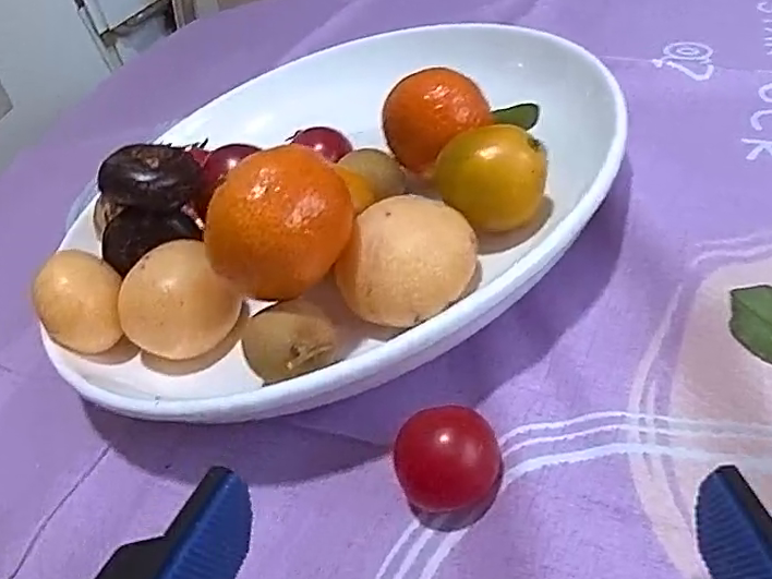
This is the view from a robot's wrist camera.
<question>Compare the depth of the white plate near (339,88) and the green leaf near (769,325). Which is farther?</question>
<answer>The white plate</answer>
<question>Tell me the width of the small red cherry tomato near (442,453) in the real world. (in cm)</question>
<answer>2.7 cm</answer>
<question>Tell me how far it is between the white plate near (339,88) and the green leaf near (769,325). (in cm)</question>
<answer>26.8 cm</answer>
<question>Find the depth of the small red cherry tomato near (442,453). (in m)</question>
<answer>0.163 m</answer>
